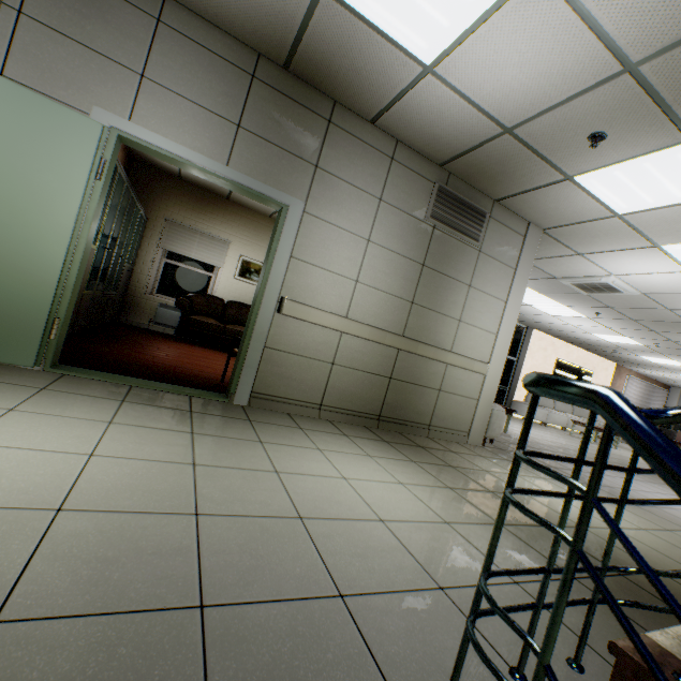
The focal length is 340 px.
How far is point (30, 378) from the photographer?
259cm

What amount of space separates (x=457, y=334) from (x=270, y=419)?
9.00 ft

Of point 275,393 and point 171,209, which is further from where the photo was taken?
point 171,209

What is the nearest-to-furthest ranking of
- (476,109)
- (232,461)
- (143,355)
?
1. (232,461)
2. (476,109)
3. (143,355)

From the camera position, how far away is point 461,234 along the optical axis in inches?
174

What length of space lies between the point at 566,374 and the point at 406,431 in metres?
12.2

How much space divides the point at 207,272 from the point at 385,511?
7.26 metres

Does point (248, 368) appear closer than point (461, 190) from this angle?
Yes

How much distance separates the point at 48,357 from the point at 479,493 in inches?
149

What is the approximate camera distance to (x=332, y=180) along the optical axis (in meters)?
3.67

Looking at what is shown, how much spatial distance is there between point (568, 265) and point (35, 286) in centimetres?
725

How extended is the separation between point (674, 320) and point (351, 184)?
789cm

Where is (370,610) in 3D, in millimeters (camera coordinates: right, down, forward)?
(111, 985, 1254)

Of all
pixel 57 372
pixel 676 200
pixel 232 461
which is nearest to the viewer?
pixel 232 461

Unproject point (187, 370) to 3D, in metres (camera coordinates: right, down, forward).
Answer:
(-1.97, 0.38, 4.43)

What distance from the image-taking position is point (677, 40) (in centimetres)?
212

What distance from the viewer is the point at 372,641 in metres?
1.12

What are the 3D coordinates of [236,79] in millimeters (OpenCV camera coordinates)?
(-962, -2420, 3180)

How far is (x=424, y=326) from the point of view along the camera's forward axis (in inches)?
173

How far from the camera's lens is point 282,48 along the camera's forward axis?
10.1 ft

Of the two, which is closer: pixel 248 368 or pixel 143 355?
pixel 248 368

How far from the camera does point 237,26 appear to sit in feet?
9.75

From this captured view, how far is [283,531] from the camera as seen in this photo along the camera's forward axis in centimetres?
158
